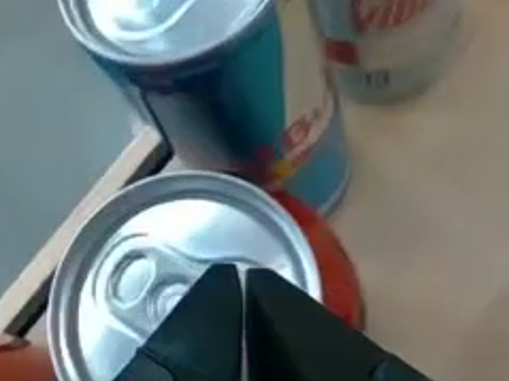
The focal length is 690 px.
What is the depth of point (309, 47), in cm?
15.7
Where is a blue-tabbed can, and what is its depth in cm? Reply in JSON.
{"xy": [184, 5], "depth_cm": 13.8}
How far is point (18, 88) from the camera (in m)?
1.40
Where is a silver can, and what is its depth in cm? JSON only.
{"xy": [194, 220], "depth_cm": 13.3}
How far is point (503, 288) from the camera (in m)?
0.22
